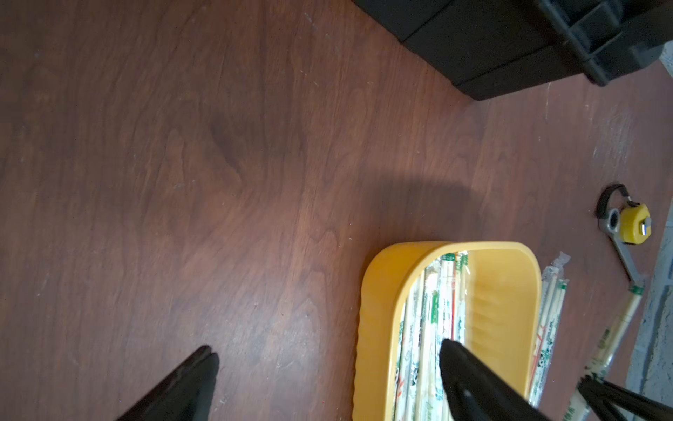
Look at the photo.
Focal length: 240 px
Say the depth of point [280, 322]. 7.5 inches
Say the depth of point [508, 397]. 2.6 inches
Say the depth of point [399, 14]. 6.9 inches
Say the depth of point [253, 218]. 6.8 inches
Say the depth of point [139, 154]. 5.7 inches
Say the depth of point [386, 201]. 8.5 inches
